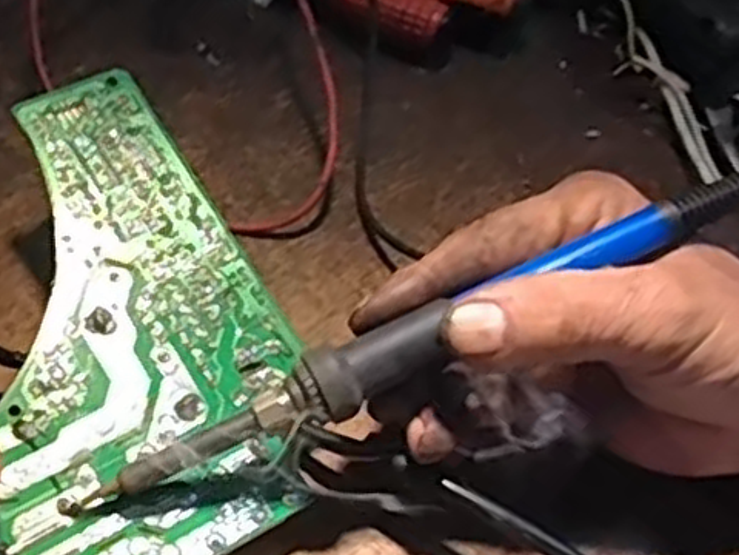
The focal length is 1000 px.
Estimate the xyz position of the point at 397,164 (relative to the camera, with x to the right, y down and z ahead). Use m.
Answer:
(0.010, -0.045, 0.428)

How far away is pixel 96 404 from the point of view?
11.64 inches

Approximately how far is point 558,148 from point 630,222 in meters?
0.147

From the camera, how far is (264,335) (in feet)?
1.066

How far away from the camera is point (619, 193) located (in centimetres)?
32.1

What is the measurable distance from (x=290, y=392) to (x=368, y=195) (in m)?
0.147

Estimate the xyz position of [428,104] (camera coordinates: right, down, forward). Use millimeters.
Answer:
(24, -74, 455)

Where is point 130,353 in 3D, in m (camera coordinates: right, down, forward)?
(-0.075, 0.024, 0.306)

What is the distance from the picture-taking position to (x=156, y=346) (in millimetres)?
311

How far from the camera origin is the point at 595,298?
28.3 centimetres

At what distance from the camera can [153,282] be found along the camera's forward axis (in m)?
0.320

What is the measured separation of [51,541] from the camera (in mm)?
272

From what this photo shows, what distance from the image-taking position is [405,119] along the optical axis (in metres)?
0.446

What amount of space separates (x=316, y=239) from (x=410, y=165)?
59mm

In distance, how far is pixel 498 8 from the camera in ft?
1.534
